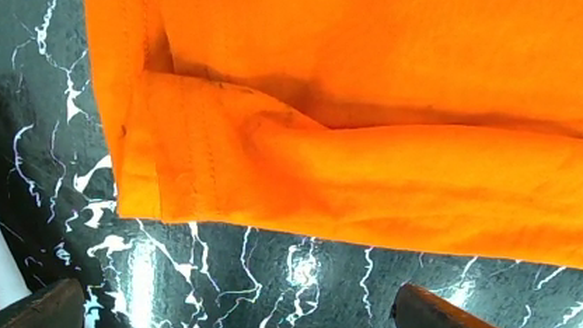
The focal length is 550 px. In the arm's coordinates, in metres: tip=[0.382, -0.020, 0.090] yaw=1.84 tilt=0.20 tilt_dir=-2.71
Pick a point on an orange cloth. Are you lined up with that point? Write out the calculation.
Orange cloth: at (405, 63)
Where the gripper would land: (245, 210)
Offset right in the picture: about 0.051 m
Offset up in the picture: about 0.038 m
Picture right, in the arm's axes = (cos(yaw), sin(yaw)) = (cos(1.84), sin(1.84)) = (-0.266, 0.964)
Picture up, in the arm's axes = (-sin(yaw), cos(yaw)) = (-0.964, -0.266)
Move = offset right * picture right + offset up * picture up = 0.051 * (-0.266, 0.964) + 0.038 * (-0.964, -0.266) = (-0.050, 0.039) m
Goal = tip + move = (0.382, -0.020) + (-0.050, 0.039) = (0.332, 0.019) m
Distance to move = sqrt((-0.050)^2 + 0.039^2) = 0.063 m
Lined up (within 0.02 m)? 0.063 >= 0.02, so no
